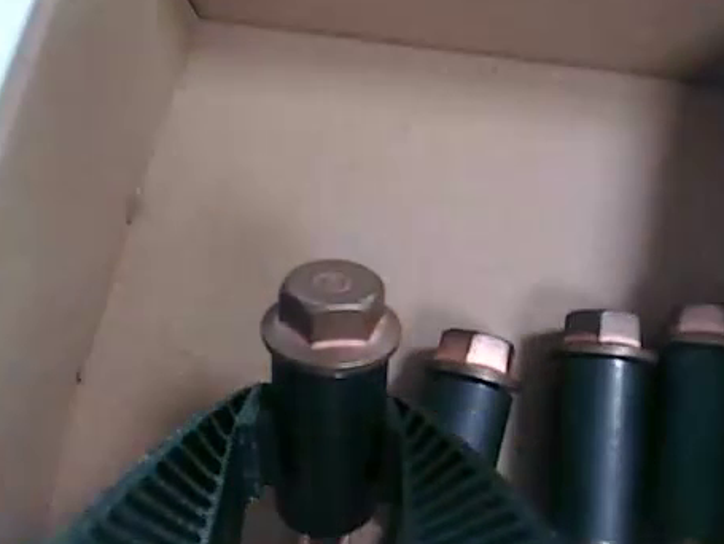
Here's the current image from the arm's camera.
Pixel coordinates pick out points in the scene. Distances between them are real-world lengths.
* **distance from pixel (83, 185) to pixel (541, 120):** 11.0 cm
* **depth at pixel (83, 185):** 16.1 cm
* **estimated 3D distance, pixel (664, 5) to pixel (43, 536):** 18.0 cm
* **camera range to pixel (664, 5):** 15.8 cm
* **camera-to-pixel (385, 261) distance:** 17.3 cm
* **pixel (37, 465) distance from viewpoint:** 15.5 cm
* **camera range to pixel (43, 536):** 15.9 cm
* **distance pixel (385, 261) to pixel (37, 465):** 9.1 cm
